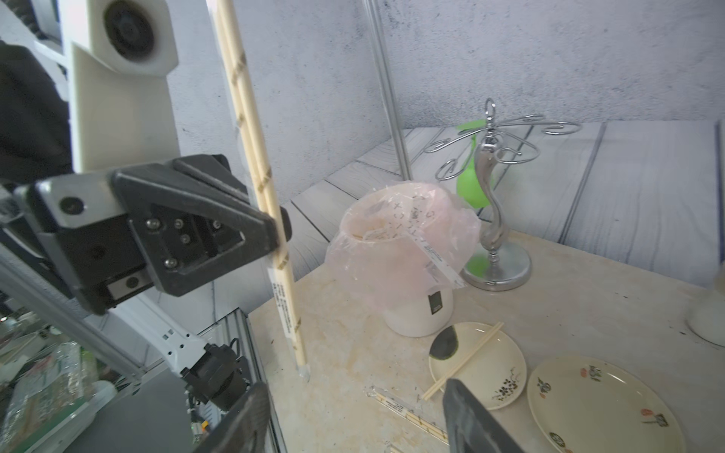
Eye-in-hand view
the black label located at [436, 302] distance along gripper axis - 310 millimeters.
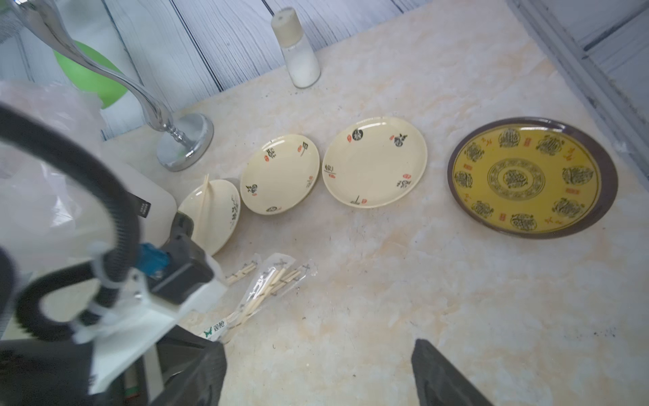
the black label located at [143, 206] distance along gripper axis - 286 millimeters.
